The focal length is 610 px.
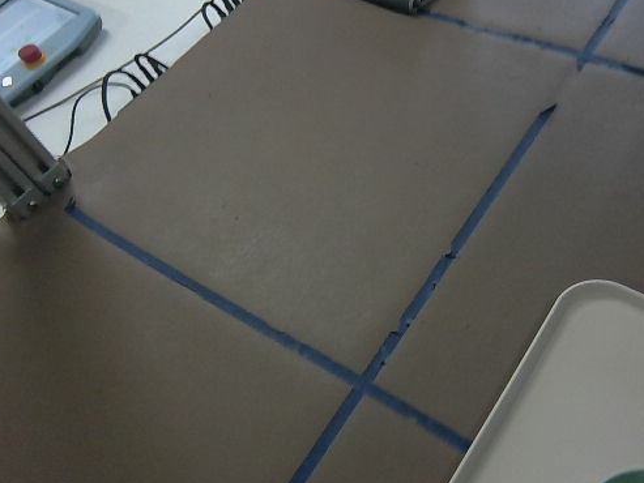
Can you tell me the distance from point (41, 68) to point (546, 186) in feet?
2.242

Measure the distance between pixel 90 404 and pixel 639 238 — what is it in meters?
0.438

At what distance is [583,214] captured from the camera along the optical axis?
468 mm

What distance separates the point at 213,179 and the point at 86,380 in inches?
8.05

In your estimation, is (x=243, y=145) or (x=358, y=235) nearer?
(x=358, y=235)

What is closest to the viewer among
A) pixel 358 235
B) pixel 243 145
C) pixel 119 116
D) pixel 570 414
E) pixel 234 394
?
pixel 570 414

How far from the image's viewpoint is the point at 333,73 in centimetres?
61.1

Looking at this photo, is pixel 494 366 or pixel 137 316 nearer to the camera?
pixel 494 366

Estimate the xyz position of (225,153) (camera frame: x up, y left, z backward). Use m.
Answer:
(0.084, 0.092, -0.586)

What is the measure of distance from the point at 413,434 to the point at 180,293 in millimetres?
224

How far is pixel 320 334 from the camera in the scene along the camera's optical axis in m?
0.465

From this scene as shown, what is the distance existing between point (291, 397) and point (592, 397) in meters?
0.208

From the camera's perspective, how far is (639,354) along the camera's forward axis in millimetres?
402

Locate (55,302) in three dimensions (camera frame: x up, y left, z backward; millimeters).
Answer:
(-52, 229, -537)

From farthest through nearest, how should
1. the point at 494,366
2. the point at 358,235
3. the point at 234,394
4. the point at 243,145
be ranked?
1. the point at 243,145
2. the point at 358,235
3. the point at 234,394
4. the point at 494,366

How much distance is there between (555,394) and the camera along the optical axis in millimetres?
400

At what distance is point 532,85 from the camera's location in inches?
21.59

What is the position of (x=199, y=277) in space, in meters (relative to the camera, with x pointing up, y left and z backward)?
(-0.030, 0.103, -0.517)

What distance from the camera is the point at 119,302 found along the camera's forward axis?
1.714 feet

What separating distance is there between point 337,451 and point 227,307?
0.486ft

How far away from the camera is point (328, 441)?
423 millimetres

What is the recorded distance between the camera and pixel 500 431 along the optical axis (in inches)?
15.63
